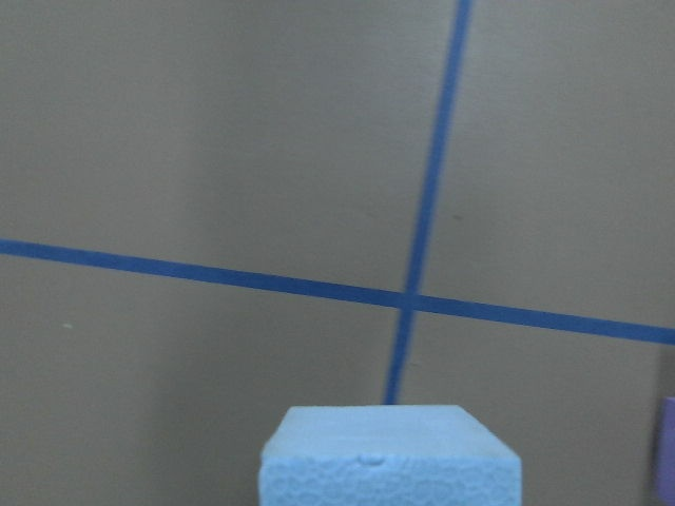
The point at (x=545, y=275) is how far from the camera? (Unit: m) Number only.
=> 0.307
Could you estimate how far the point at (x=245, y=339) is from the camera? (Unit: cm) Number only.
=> 31.1
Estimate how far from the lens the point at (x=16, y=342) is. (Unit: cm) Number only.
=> 31.8
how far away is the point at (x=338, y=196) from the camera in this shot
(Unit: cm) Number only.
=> 31.4
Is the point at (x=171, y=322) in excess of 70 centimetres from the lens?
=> No.
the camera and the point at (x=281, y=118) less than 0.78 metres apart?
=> Yes.
